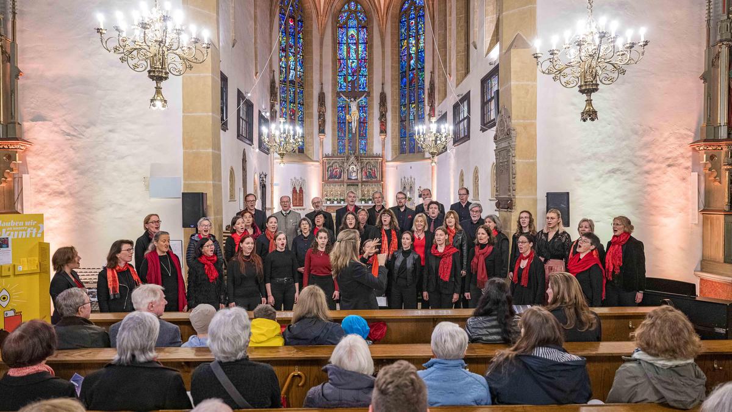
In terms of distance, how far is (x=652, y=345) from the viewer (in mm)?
2672

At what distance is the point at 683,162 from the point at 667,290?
2.62 meters

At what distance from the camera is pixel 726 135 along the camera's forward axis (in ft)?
25.3

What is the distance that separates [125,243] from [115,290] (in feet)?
1.61

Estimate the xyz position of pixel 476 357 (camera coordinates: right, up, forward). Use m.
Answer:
(0.77, -1.07, 3.52)

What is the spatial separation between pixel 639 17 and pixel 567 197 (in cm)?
318

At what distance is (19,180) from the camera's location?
7.91 meters

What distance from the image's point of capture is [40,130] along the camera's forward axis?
26.1ft

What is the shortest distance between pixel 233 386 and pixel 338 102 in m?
20.2

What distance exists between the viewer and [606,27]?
26.4ft

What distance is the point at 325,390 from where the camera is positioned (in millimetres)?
2645

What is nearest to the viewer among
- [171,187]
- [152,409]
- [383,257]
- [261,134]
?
[152,409]

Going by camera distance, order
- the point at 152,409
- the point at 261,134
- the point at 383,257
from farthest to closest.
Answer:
the point at 261,134 → the point at 383,257 → the point at 152,409

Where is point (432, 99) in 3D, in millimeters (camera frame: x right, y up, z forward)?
(2464, 3937, 18500)

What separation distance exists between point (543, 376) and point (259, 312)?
6.78ft

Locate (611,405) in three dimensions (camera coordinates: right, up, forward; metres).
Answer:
(1.27, -1.03, 2.60)

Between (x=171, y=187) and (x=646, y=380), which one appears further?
(x=171, y=187)

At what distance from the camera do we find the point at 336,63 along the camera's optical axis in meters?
22.0

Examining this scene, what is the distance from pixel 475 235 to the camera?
7406mm

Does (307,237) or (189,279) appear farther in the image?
(307,237)

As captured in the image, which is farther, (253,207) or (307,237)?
(253,207)

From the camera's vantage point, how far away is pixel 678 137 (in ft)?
26.4

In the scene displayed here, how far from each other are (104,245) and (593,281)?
7209mm
